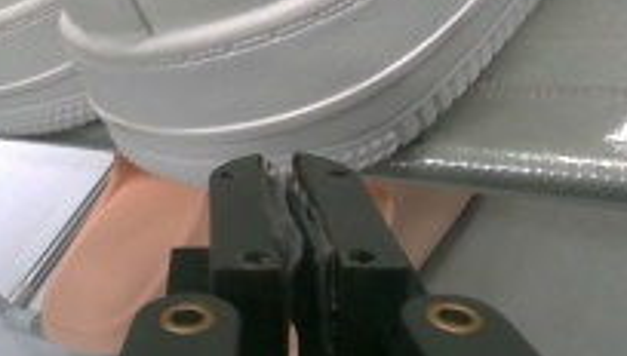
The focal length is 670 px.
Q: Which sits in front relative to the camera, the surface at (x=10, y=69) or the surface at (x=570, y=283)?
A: surface at (x=10, y=69)
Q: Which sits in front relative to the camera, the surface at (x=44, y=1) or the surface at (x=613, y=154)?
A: surface at (x=613, y=154)
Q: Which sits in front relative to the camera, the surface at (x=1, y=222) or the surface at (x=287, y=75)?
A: surface at (x=287, y=75)
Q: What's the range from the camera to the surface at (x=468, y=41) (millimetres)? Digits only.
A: 137
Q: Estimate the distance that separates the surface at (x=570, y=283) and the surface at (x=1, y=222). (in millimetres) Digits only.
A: 388
